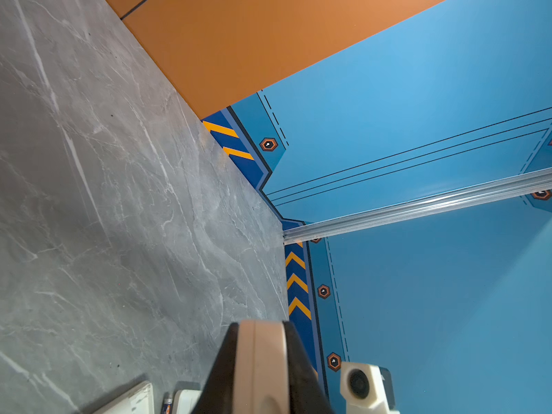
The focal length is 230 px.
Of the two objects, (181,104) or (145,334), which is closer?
(145,334)

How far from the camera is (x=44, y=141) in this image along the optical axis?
0.713 feet

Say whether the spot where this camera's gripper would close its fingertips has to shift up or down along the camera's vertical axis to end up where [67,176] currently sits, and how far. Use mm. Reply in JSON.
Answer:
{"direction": "up", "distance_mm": 79}

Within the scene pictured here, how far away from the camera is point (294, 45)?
40.5 cm

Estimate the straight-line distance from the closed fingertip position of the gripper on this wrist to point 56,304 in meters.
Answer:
0.224

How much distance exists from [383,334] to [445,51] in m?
0.683

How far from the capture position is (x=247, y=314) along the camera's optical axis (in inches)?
20.19

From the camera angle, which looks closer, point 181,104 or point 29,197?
point 29,197

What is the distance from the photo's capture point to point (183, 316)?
33.9 cm

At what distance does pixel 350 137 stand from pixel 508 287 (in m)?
0.580

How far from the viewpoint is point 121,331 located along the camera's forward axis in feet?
0.824

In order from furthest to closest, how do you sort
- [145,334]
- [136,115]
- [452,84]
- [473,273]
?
1. [473,273]
2. [452,84]
3. [136,115]
4. [145,334]

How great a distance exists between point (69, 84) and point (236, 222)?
37.9cm

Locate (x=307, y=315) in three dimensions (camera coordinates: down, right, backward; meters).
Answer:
(0.353, 0.106, -0.825)

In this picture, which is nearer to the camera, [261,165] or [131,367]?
[131,367]

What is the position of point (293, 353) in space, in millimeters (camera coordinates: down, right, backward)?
(44, 5, -76)

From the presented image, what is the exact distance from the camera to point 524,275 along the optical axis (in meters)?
0.673

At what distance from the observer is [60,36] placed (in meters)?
0.254

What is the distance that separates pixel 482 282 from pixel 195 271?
2.587 ft

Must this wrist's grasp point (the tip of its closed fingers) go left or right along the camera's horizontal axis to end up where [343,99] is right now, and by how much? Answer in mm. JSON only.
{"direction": "right", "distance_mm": 148}

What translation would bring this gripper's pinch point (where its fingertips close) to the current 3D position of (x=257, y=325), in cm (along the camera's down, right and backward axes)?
(-1.1, 0.0, 1.4)

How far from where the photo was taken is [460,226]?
0.781 m

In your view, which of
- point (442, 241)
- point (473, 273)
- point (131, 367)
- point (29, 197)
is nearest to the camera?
point (29, 197)

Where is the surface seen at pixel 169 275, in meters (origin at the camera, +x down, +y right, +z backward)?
(0.094, -0.157, -0.331)

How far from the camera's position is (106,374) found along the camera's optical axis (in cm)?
22.8

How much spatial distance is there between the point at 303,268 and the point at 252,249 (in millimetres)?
361

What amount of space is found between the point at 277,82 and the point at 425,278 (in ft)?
2.283
